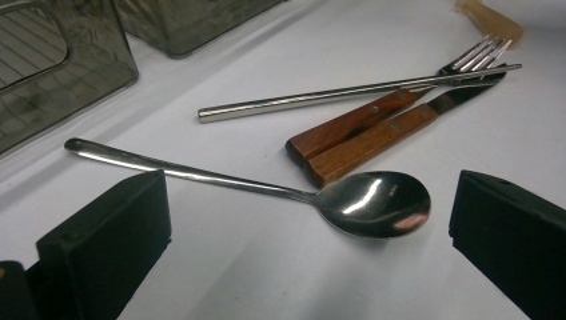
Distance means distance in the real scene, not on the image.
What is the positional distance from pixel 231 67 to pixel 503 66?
0.21 metres

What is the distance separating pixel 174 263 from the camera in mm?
123

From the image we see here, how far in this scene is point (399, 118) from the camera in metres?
0.17

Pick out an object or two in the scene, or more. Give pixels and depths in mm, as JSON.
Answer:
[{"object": "spoon", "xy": [373, 203], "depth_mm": 132}, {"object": "fork", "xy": [478, 54], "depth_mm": 242}, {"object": "knife", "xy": [393, 134], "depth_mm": 166}]

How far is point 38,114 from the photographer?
0.15m

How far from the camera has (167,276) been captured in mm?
119

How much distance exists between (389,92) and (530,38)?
18.9 cm

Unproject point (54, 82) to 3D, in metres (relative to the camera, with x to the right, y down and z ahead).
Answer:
(-0.120, -0.041, 0.151)

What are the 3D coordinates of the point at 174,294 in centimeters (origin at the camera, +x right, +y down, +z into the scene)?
(-4.4, 5.4, 11.6)

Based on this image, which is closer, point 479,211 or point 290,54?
point 479,211

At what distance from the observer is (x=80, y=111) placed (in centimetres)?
17.1

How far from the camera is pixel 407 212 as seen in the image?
12.6 cm

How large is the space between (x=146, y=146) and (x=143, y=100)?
0.04 meters

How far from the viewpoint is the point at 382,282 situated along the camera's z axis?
125 mm

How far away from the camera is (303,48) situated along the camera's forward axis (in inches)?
9.19

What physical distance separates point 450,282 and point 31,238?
0.604ft

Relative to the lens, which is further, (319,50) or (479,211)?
(319,50)

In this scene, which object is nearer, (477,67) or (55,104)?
(55,104)
